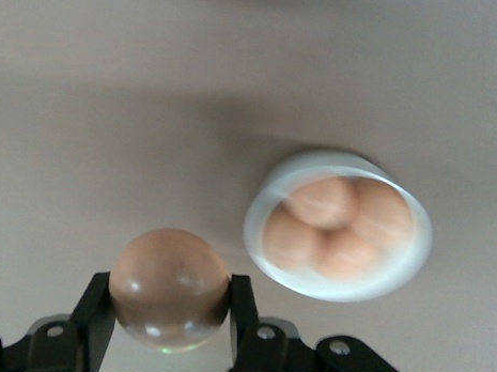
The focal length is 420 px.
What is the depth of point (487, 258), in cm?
33.4
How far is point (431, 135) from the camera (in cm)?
29.1
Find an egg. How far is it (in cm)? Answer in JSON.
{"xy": [169, 279], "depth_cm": 13.1}
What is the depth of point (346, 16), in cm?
26.2
